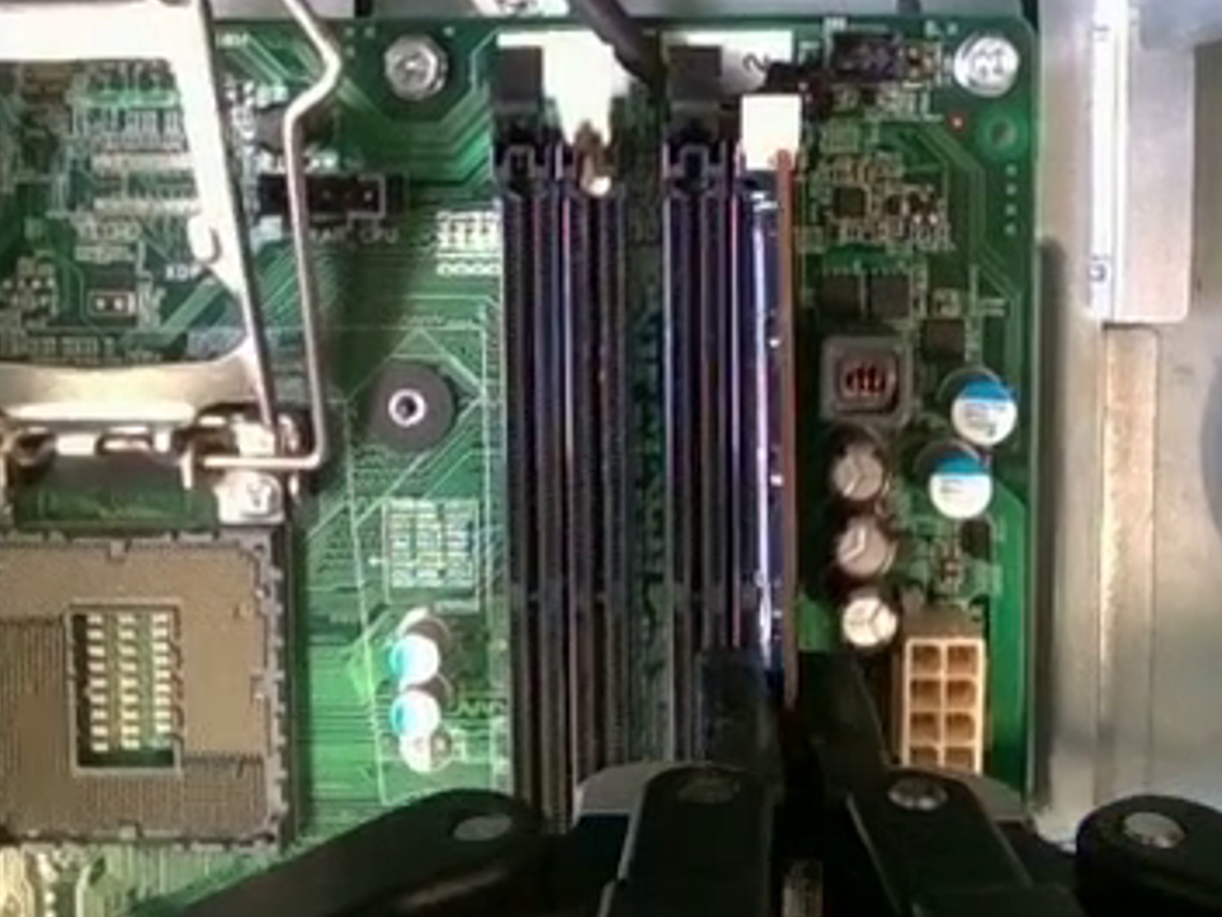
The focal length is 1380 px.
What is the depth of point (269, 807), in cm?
17.8
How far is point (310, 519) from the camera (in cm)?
17.8
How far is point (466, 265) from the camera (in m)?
0.176
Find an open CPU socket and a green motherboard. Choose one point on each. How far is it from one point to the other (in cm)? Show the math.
Open CPU socket: at (116, 686), depth ≈ 18.0 cm
Green motherboard: at (414, 425), depth ≈ 17.7 cm
Difference across the image ≈ 5.3 cm
Depth difference = 18.0 - 17.7 = 0.3 cm
Straight-line distance = √(difference across the image² + depth difference²) = √(5.3² + 0.3²) = 5.3 cm
